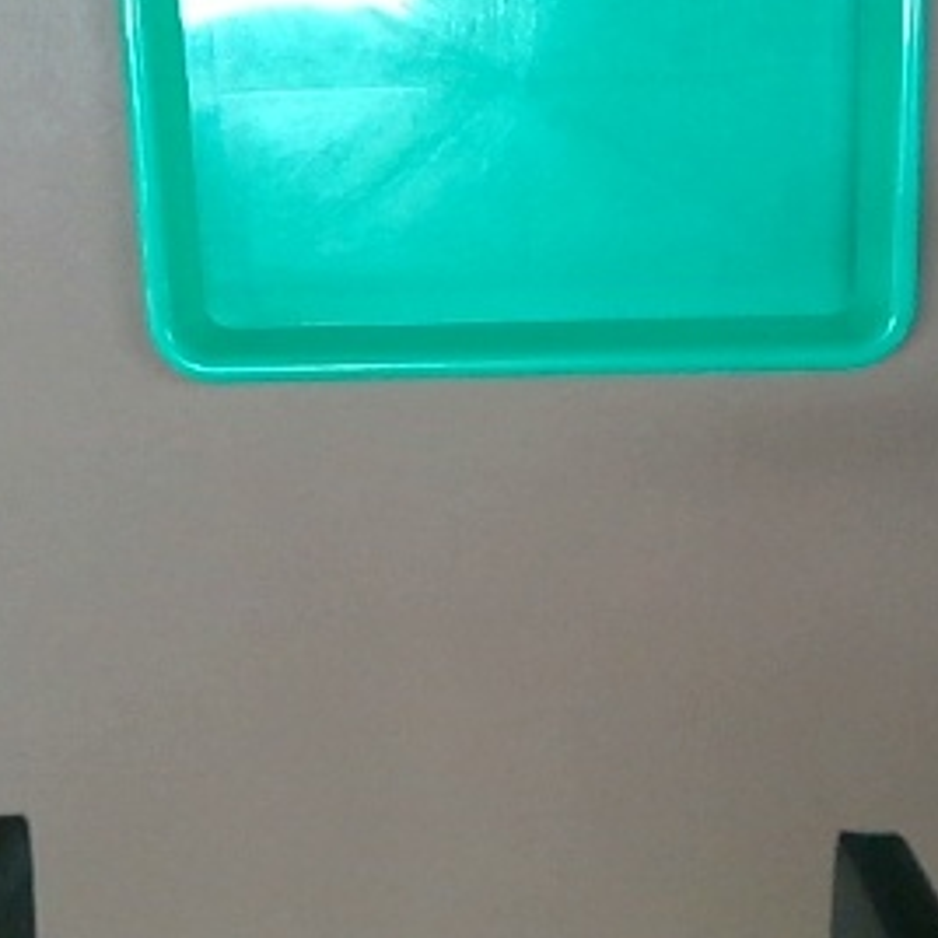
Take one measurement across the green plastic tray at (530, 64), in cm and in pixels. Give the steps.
True size ≈ 33.3 cm
Edge pixels: (130, 83), (917, 56)
Size in pixels = sqrt((917 - 130)^2 + (83 - 56)^2) = 787 px
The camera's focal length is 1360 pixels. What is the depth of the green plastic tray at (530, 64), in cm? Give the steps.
Distance = focal length * true size / size in pixels = 1360 * 33.3 / 787 = 57.5 cm
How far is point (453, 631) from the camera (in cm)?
65.7
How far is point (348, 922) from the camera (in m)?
0.696
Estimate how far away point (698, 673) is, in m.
0.659
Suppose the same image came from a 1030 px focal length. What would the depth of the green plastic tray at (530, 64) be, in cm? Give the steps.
Distance = focal length * true size / size in pixels = 1030 * 33.3 / 787 = 43.6 cm
